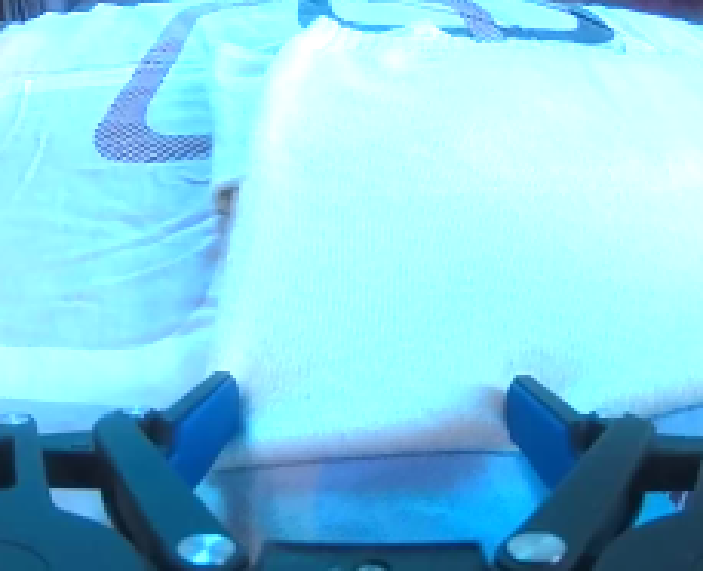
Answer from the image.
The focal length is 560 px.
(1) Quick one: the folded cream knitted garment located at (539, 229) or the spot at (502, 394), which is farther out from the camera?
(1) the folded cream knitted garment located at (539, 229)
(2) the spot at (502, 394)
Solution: 1
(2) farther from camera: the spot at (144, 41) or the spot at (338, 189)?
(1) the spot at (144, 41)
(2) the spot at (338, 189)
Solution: 1
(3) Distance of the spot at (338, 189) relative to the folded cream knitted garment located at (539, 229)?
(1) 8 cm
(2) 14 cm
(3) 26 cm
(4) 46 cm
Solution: 1
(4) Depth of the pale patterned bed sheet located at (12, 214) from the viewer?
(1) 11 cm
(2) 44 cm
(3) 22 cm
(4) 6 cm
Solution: 3
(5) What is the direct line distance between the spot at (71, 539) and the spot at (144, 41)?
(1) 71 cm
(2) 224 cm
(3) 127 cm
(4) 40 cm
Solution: 4
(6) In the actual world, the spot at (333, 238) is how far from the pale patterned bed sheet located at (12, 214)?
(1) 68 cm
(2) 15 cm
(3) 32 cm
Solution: 2
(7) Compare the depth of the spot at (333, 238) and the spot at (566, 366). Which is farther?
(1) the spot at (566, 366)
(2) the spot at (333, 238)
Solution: 2
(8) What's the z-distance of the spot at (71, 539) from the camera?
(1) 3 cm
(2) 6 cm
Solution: 2
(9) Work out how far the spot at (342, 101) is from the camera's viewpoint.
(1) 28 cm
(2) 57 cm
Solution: 1
